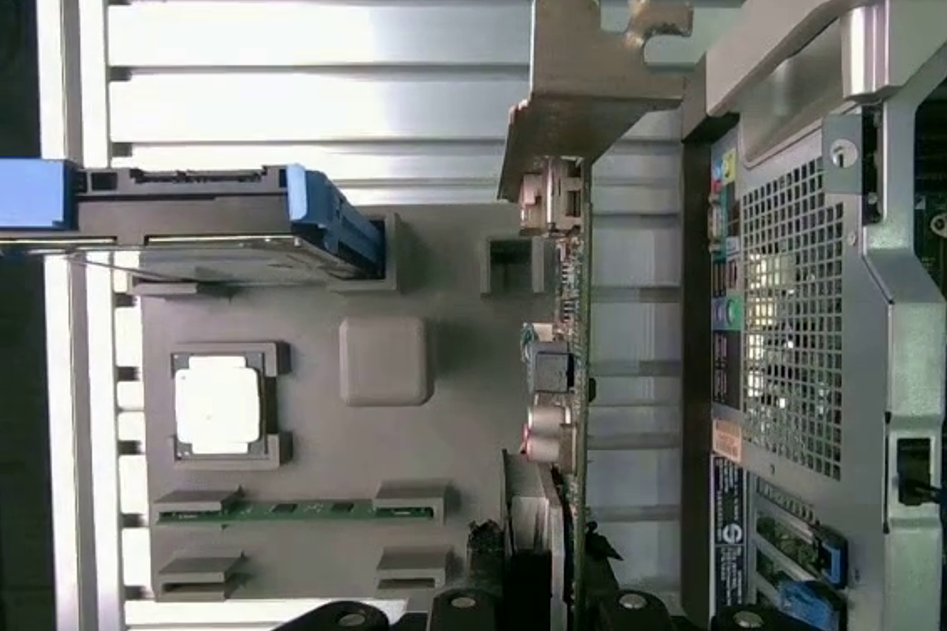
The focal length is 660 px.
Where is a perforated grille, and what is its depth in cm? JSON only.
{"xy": [792, 233], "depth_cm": 25.0}
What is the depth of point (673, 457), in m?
0.358
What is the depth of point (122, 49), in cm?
35.0
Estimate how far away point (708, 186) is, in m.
0.337
